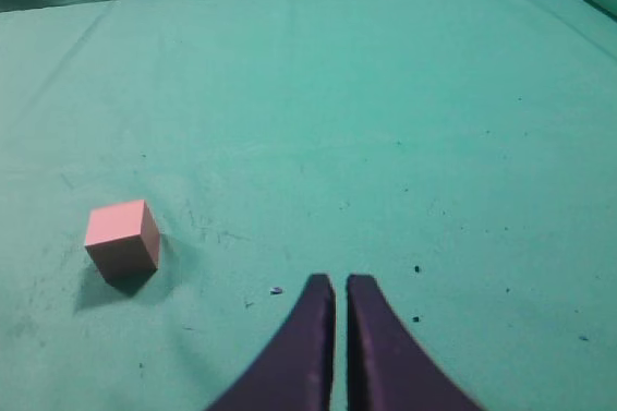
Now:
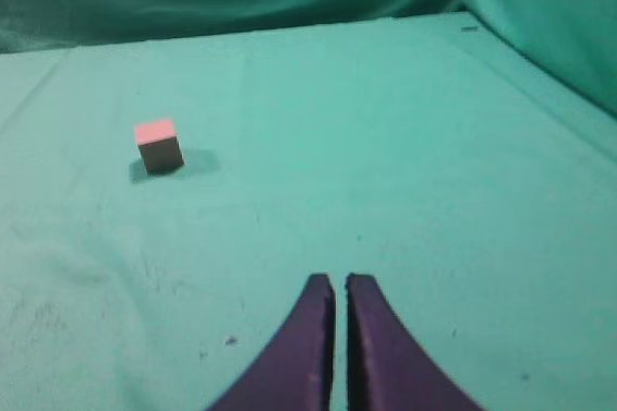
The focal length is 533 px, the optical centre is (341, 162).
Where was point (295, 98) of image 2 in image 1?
[339, 48]
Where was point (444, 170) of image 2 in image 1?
[497, 121]
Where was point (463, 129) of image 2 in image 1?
[518, 78]
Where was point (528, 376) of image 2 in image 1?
[588, 336]
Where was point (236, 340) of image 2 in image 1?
[280, 291]
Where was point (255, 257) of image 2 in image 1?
[299, 209]
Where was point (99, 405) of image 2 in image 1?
[147, 350]
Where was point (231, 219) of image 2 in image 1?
[275, 171]
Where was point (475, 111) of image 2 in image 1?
[532, 59]
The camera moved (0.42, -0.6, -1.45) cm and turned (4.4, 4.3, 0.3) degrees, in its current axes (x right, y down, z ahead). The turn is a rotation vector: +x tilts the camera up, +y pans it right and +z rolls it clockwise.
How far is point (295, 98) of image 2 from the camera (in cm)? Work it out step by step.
Same point in image 1: (339, 48)
Lens distortion: small
Without the rotation = (339, 48) rotated by (-4.4, -4.3, -0.3) degrees = (299, 90)
Disparity in y = 90 - 98 = -8 px, too small to triangulate
Depth ≈ 52.4 cm
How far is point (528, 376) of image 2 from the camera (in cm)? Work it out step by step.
Same point in image 1: (588, 336)
Lens distortion: small
Without the rotation = (588, 336) rotated by (-4.4, -4.3, -0.3) degrees = (548, 375)
Disparity in x = 548 - 528 = 20 px
Pixels from centre = 548 - 341 = 207 px
Depth = (focal length * move right - pixels from centre * move ahead) / disparity = (533 * 0.42 - 207 * (-1.45)) / 20 = (223.86 - (-300.15)) / 20 = 524.01 / 20 = 26.2 cm
